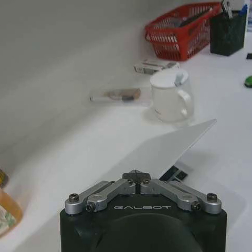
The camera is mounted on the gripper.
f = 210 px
the spot at [153, 54] / the white mug seen at [171, 95] distance - 0.414 metres
farther one between the spot at [227, 70] and the white mug seen at [171, 95] - the spot at [227, 70]
the spot at [153, 54] distance from viewpoint - 0.789 metres
camera depth of the spot at [67, 8] - 0.550 metres
nearer to lens (the spot at [86, 49] / the spot at [77, 150]) - the spot at [77, 150]
closer: the spot at [120, 87] or the spot at [179, 97] - the spot at [179, 97]
Euclidean the spot at [227, 70]–the spot at [179, 97] - 0.258 metres
